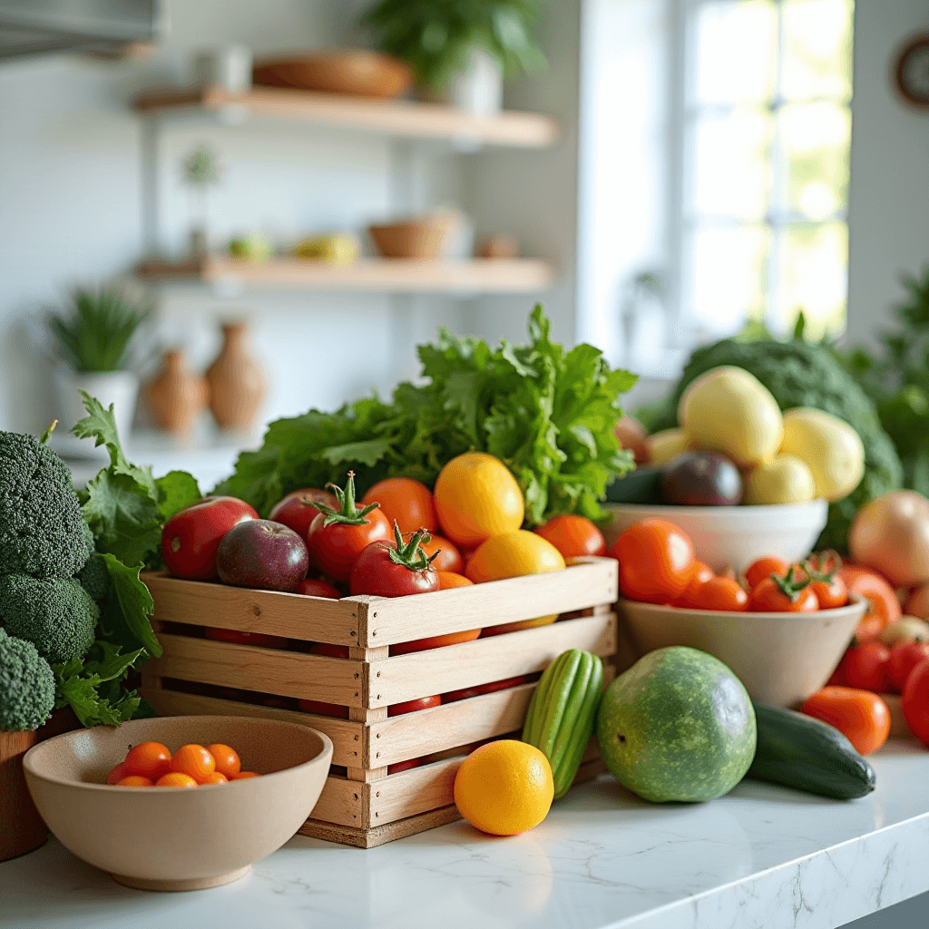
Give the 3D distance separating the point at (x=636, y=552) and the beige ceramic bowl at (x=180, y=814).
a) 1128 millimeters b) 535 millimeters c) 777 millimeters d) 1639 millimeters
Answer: b
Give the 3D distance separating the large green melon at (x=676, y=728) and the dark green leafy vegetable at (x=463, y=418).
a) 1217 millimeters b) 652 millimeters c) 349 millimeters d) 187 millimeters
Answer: c
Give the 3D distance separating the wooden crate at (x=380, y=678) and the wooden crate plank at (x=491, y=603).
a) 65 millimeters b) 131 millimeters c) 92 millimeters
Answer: b
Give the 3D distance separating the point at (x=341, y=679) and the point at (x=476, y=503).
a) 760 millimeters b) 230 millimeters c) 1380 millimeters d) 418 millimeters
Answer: b
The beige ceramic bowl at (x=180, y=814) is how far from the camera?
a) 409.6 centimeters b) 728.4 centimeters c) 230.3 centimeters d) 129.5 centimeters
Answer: d
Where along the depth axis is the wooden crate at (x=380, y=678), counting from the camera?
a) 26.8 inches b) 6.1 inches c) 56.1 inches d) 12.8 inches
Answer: c
